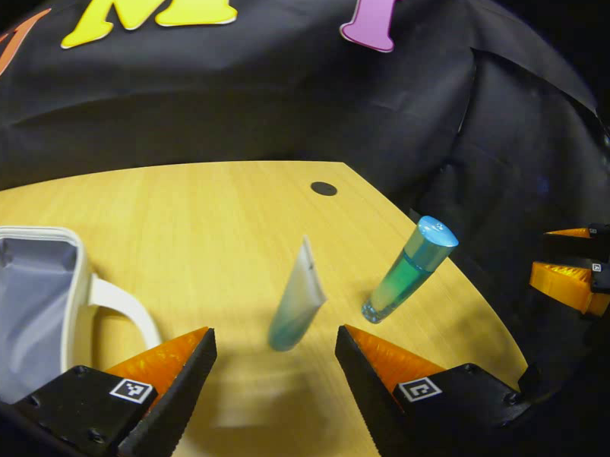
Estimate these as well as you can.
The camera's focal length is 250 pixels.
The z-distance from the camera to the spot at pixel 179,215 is 315 mm.
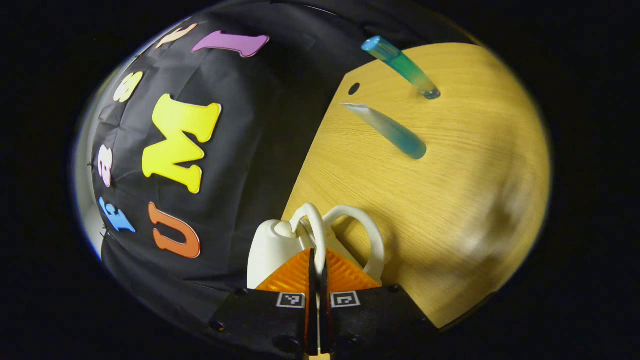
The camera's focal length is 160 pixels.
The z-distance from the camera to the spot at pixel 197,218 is 465 mm.
